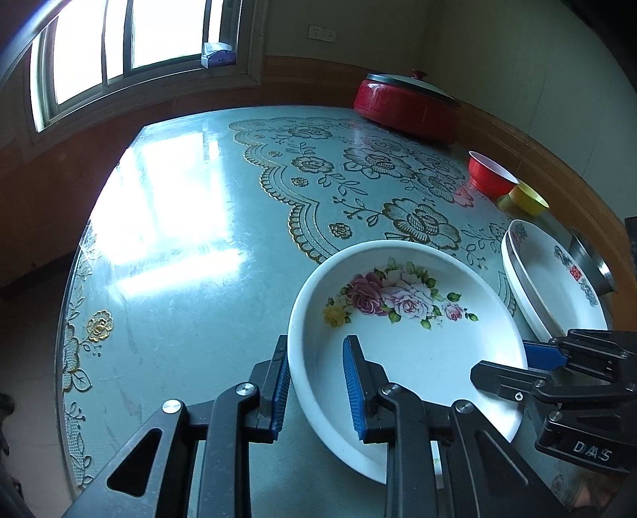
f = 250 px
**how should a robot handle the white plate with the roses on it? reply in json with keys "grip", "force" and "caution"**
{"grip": "pinch the rim with one finger above and one below", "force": "gentle but firm", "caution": "keep it level and set it down softly, since it could chip or break"}

**From this vantage point, how far off is point (240, 439), in centimeters?**
5.5 centimeters

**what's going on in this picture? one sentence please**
a black gripper with blue pads reaches over a table with a floral patterned cover, where there's a white plate with painted roses, some bowls and dishes, and a red pot with a lid near the wall.

**How much distance separates the camera from point (460, 405), in centimeters?**
6.5 centimeters

**Need depth of point (369, 224) from the camera. [centimeters]**
22.7 centimeters

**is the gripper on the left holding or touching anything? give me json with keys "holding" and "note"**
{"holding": null, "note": "the jaws are open with nothing gripped between them, and one finger is over the floral plate, but it's not clear if it's touching it"}

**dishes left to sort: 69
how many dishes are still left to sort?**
69 dishes

**camera to the lidded red pot at pixel (405, 104) distance pls
[centimeters]**
46.6 centimeters

